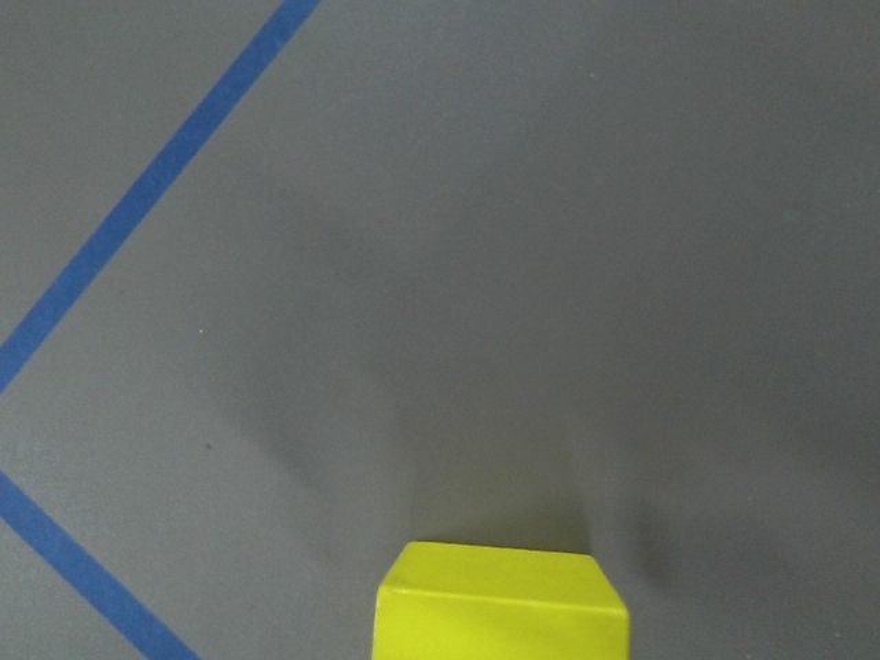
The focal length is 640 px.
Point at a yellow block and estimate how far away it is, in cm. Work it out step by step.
Position in the image: (454, 601)
Edges: (377, 600), (620, 600)
Span in pixels = 620 - 377 = 243 px
Physical span: about 5.1 cm
Distance from the camera = focal length * physical span / span in pixels = 640 * 5.1 / 243 = 13.4 cm
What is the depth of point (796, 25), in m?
0.191
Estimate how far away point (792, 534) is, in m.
0.174
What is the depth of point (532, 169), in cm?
19.2
